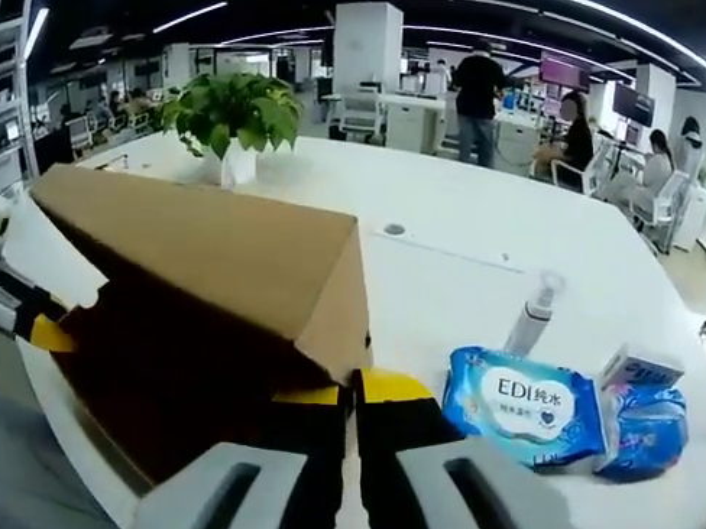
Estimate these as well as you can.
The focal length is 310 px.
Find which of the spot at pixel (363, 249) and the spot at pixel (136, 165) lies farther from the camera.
the spot at pixel (136, 165)

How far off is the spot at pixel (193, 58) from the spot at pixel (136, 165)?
252.0 in

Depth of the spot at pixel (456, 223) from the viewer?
23.5 in

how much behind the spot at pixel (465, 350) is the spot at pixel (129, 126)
162.6 in

